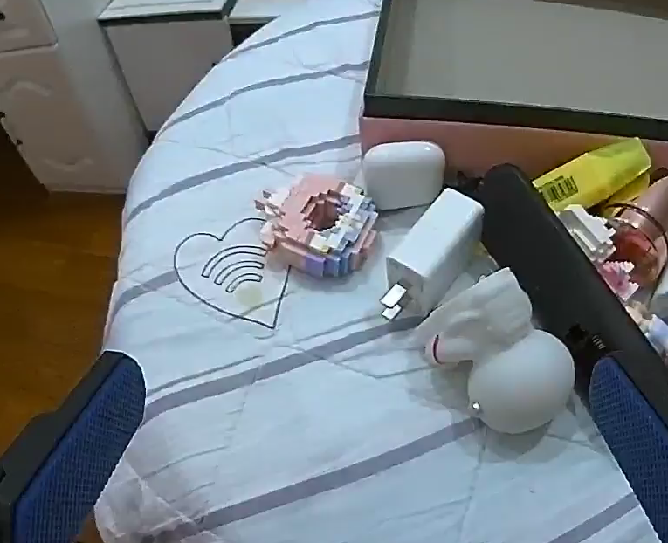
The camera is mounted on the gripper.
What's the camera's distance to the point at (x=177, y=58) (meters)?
1.065 meters.
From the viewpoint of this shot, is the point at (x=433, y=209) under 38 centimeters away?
Yes.
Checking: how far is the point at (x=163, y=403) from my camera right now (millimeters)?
247 millimeters.
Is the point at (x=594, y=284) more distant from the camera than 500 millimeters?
No.
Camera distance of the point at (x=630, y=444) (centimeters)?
8.8 centimeters.
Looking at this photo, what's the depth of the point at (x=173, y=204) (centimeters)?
30.8 centimeters.
